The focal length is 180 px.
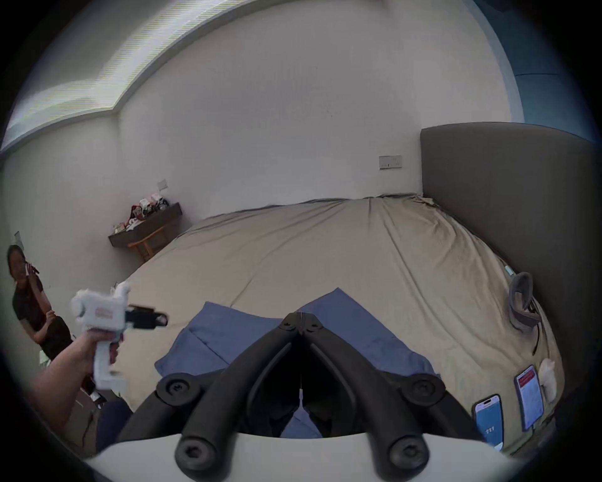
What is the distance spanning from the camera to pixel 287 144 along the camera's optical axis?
1.187 m

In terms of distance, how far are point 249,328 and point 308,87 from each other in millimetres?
1421

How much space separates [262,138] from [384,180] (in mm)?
970

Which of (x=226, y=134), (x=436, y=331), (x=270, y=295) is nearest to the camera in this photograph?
(x=436, y=331)

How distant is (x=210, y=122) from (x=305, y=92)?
814 mm

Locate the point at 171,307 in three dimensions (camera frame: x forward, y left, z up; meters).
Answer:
(0.523, 0.483, -0.246)

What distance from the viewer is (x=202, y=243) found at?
1024mm

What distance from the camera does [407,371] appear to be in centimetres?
24.7

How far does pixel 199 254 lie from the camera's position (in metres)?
0.894

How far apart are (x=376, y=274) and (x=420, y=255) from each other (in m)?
0.203

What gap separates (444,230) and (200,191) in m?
1.886

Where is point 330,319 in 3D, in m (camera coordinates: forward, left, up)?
(0.415, -0.073, -0.194)

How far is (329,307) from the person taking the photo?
17.69 inches

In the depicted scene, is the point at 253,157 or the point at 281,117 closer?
the point at 281,117

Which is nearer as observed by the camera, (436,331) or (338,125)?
(436,331)

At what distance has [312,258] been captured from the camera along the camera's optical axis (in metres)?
0.674

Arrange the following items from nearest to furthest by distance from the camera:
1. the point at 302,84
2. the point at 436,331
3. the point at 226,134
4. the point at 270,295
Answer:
the point at 436,331
the point at 270,295
the point at 302,84
the point at 226,134

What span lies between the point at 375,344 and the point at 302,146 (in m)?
1.256

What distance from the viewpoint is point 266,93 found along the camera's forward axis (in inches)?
39.67

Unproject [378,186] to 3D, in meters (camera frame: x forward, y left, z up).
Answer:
(1.220, -0.588, 0.410)

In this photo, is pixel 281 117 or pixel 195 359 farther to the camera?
pixel 281 117

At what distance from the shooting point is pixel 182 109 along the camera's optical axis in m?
1.107

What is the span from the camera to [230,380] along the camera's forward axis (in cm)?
4.8
